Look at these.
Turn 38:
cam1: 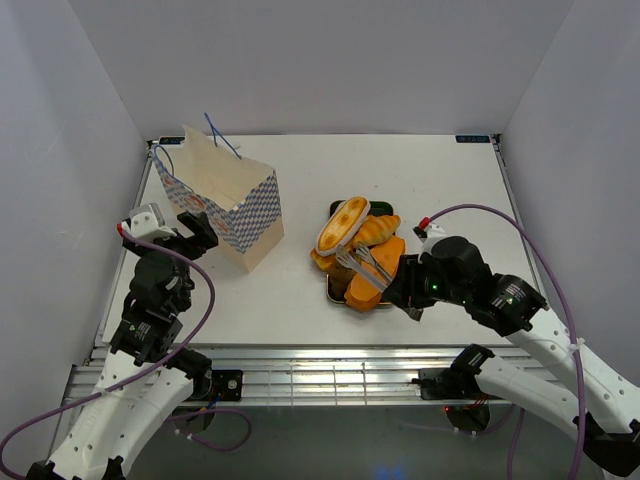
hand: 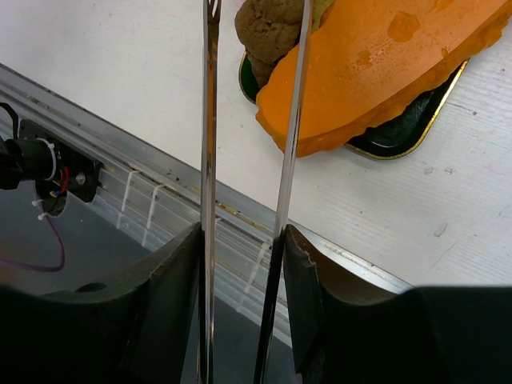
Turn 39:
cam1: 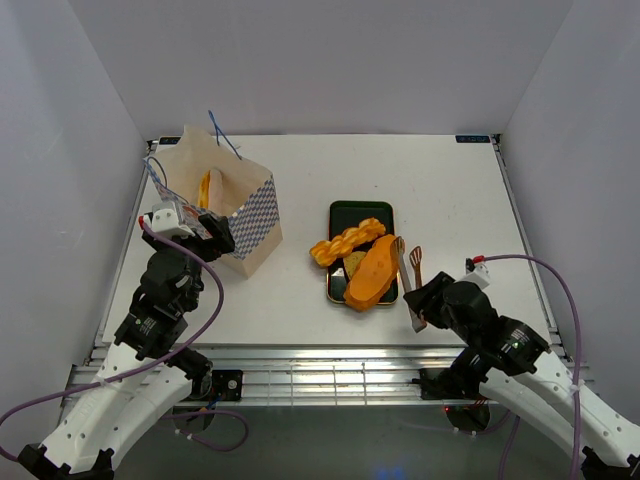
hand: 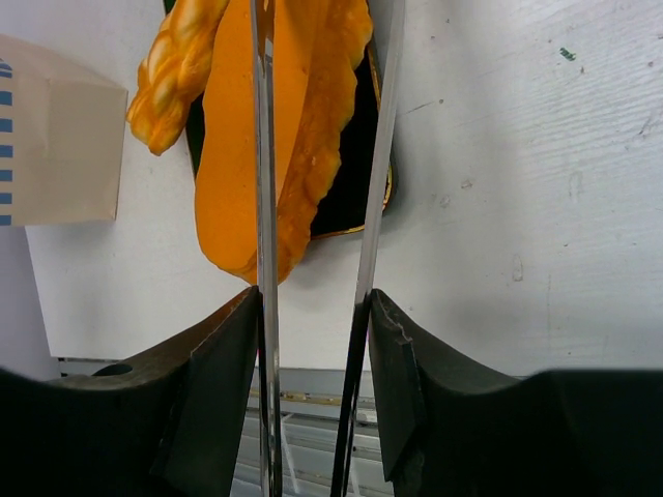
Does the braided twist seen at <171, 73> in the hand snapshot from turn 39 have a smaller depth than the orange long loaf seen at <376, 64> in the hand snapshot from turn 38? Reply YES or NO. NO
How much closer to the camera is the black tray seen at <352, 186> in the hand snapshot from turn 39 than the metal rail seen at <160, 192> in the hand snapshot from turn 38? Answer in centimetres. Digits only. 17.1
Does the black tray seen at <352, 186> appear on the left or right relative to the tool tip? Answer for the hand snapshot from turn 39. right
